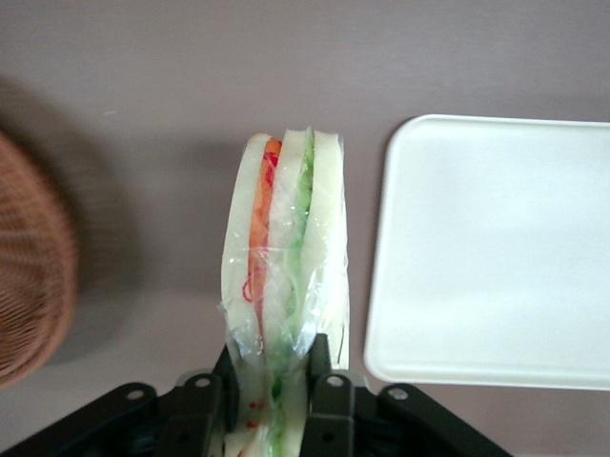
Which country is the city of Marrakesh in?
Marrakesh is in Morocco.

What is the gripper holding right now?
A wrapped sandwich

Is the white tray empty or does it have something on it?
It looks empty

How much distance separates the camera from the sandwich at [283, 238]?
13.6 centimeters

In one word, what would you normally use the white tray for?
Serving

